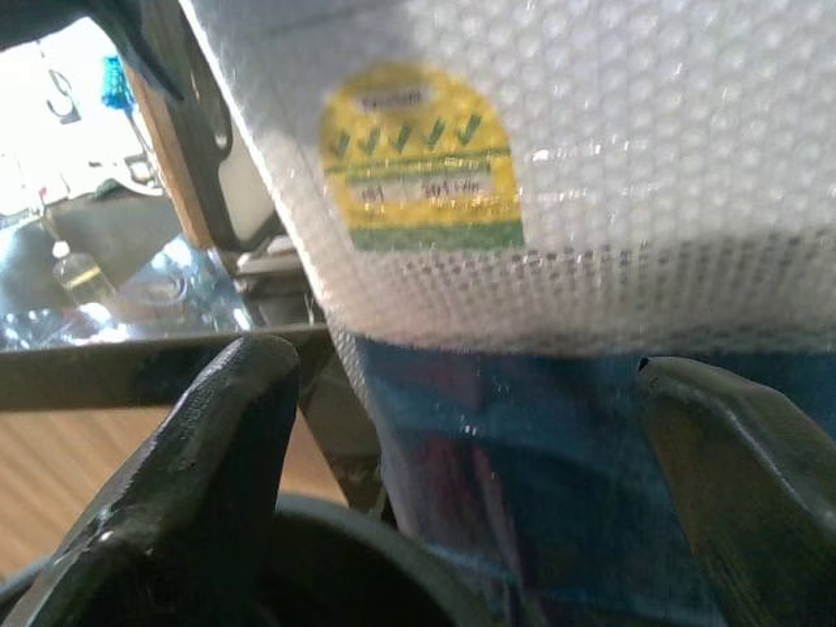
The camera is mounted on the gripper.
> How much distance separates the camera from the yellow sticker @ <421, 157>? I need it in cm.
21 centimeters.
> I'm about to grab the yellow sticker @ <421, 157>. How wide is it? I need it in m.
0.08 meters.
